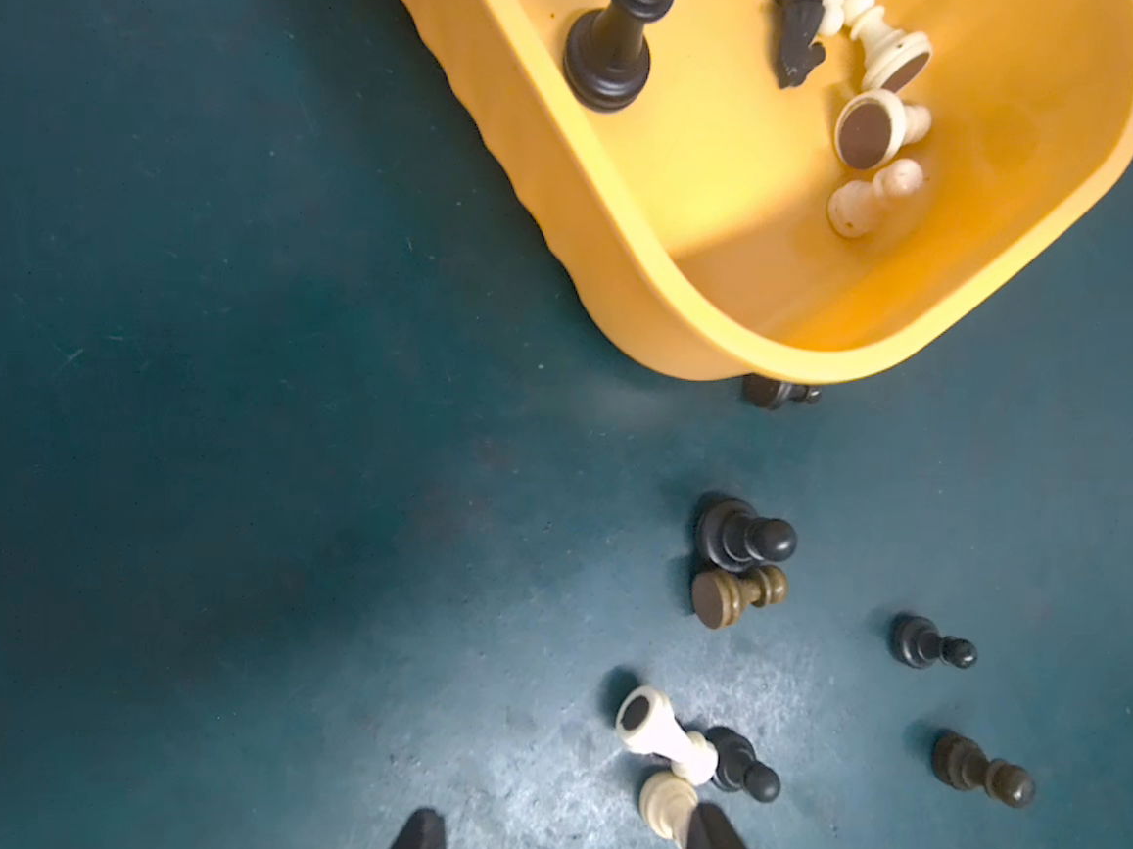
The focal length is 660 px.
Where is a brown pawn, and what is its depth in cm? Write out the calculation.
Location: (724, 593)
Edge pixels: (694, 606), (784, 573)
Size in pixels = sqrt((784 - 694)^2 + (606 - 573)^2) = 96 px
Physical size ≈ 2.8 cm
Distance = focal length * physical size / size in pixels = 660 * 2.8 / 96 = 19.2 cm
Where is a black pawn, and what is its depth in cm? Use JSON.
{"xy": [737, 774], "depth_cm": 18.7}
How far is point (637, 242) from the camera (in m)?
0.128
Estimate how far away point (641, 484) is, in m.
0.194
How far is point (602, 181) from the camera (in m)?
0.128
